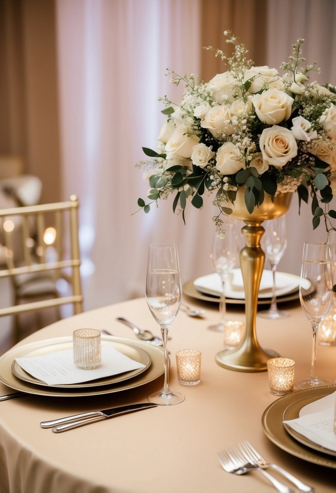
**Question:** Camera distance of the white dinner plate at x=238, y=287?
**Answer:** 1.73 meters

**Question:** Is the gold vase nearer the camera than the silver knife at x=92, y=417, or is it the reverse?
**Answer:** the silver knife

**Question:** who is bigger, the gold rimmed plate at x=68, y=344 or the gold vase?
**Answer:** the gold vase

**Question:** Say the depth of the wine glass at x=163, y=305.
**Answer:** 1.25 meters

